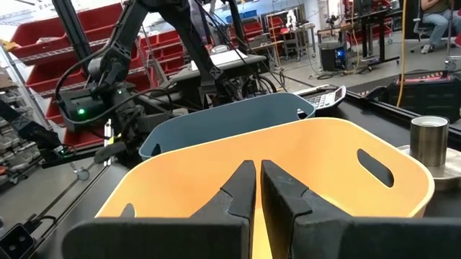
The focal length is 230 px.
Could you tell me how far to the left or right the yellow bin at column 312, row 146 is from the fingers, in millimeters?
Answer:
97 mm right
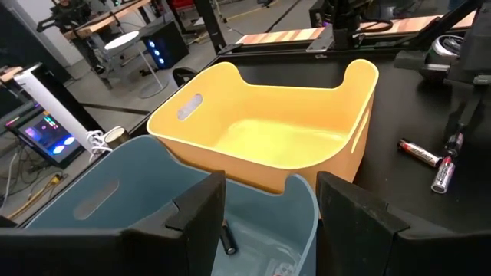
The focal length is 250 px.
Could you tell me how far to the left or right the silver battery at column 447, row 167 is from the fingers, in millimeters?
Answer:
217 mm right
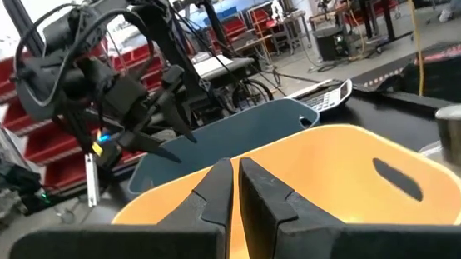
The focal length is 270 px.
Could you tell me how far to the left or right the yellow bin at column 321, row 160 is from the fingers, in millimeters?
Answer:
123 mm right
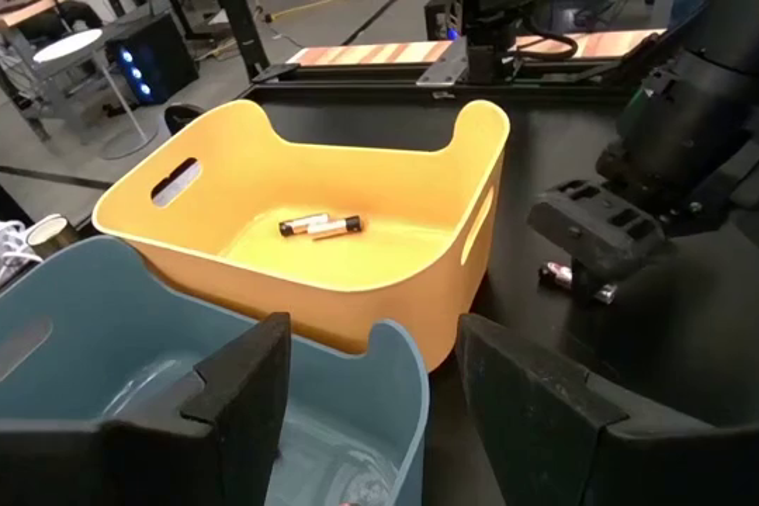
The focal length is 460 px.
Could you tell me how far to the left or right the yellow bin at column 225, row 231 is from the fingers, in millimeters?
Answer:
111 mm left
